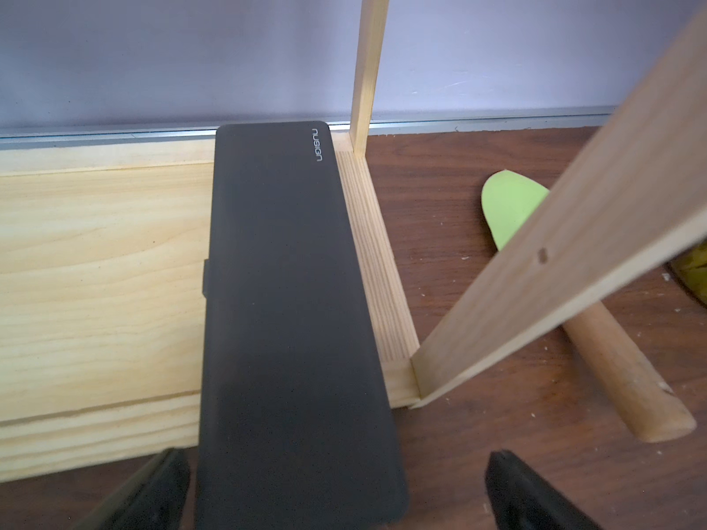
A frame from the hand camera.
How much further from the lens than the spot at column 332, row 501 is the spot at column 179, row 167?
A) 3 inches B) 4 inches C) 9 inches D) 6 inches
B
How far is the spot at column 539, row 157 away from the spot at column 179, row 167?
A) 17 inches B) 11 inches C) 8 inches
B
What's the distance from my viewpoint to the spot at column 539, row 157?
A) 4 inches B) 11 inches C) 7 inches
B
